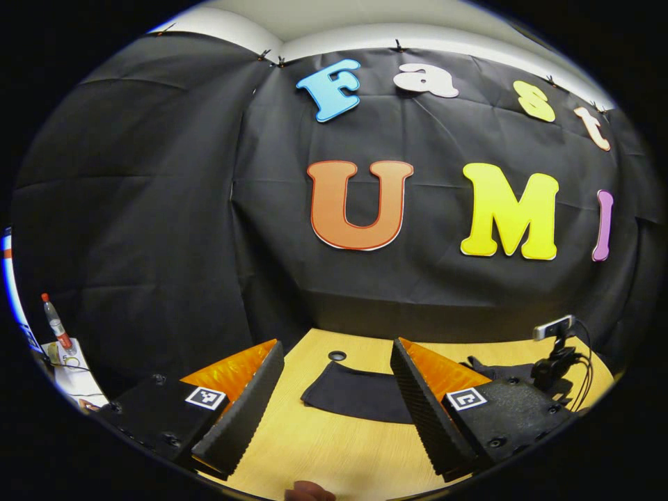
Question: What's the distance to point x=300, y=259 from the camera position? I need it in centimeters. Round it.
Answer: 70

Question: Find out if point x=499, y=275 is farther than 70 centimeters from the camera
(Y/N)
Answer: N.

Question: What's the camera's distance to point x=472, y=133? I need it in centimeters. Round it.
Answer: 50

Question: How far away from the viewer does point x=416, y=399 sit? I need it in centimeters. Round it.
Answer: 8

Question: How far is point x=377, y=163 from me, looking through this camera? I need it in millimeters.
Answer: 615

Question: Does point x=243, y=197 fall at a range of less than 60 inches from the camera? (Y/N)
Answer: Y.

